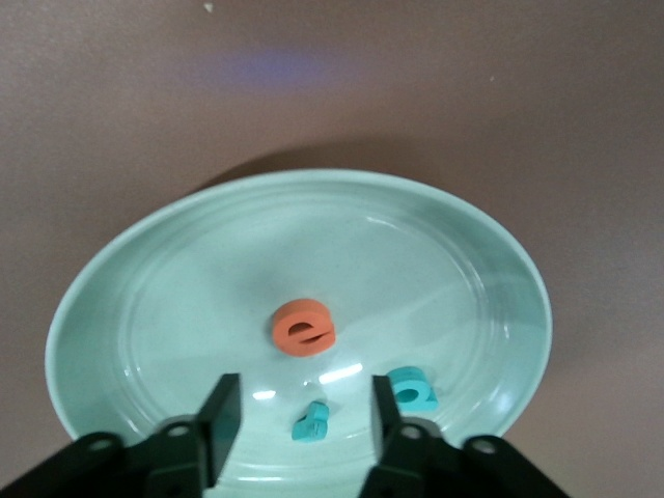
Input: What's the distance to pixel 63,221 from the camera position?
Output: 6 inches
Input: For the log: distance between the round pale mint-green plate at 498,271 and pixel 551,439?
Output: 6 inches
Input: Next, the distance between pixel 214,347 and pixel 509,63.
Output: 6 inches
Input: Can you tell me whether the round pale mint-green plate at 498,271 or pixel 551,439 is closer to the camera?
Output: the round pale mint-green plate at 498,271
